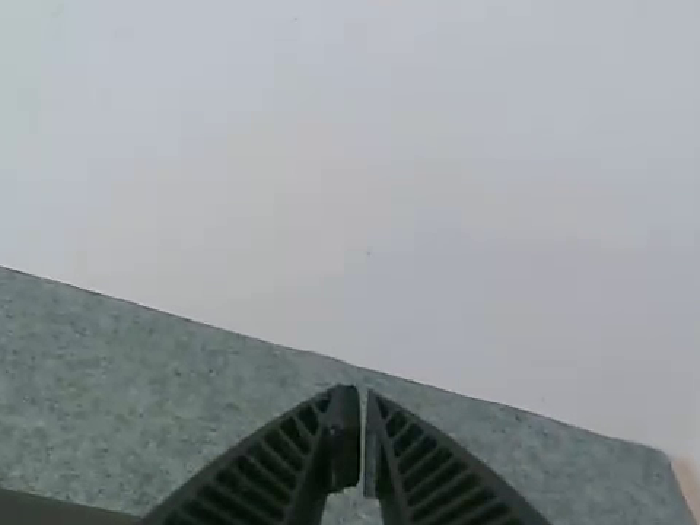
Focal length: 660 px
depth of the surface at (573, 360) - 627 mm
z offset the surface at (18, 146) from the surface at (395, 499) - 450 mm
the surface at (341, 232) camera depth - 569 mm
